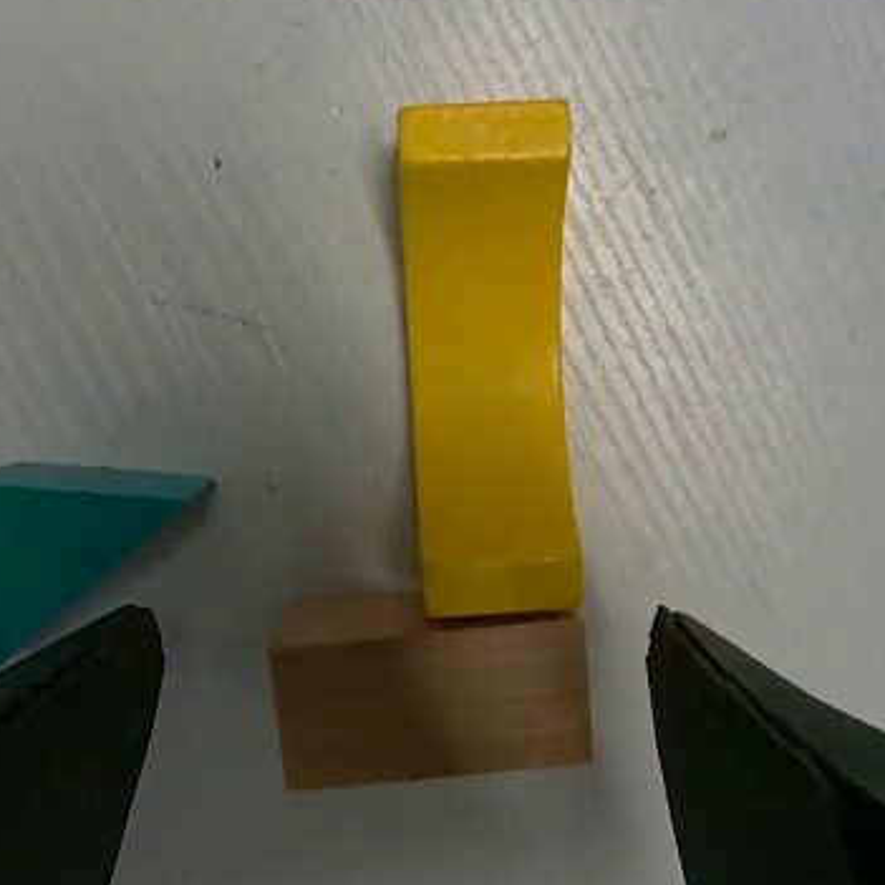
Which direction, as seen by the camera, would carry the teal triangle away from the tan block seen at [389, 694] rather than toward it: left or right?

left

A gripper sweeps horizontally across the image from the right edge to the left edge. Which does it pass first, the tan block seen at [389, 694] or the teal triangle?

the tan block

